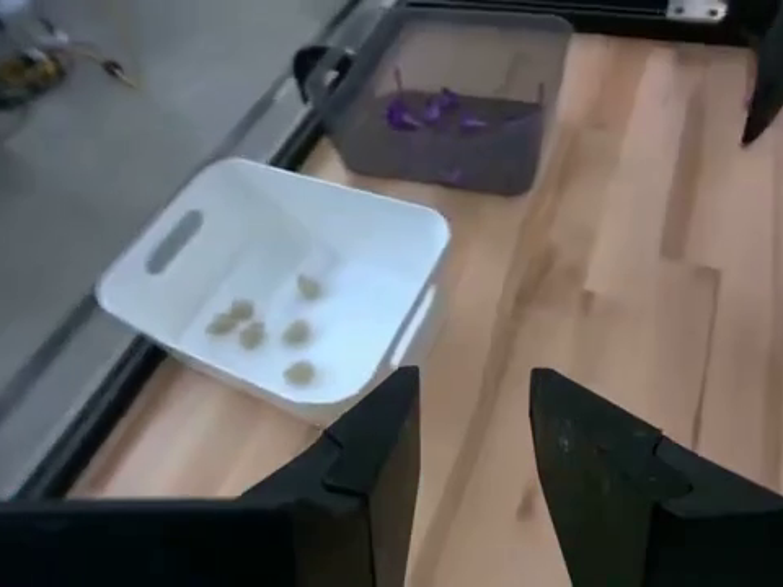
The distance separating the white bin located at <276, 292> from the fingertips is 31.7 cm.
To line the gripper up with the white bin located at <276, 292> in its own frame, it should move 12.6 cm left and 7.7 cm down.
